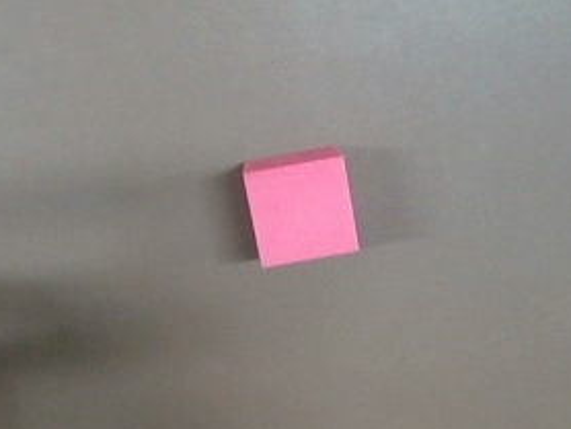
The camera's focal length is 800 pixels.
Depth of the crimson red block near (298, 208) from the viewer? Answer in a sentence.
The range from the camera to the crimson red block near (298, 208) is 18.5 in.
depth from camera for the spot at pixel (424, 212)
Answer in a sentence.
The spot at pixel (424, 212) appears at a camera distance of 21.0 in.
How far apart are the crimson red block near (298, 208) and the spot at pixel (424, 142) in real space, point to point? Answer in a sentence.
The real-world distance between the crimson red block near (298, 208) and the spot at pixel (424, 142) is approximately 4.2 in.
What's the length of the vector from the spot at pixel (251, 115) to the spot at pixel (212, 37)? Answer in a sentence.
In the real scene, the spot at pixel (251, 115) and the spot at pixel (212, 37) are separated by 2.2 in, point to point.
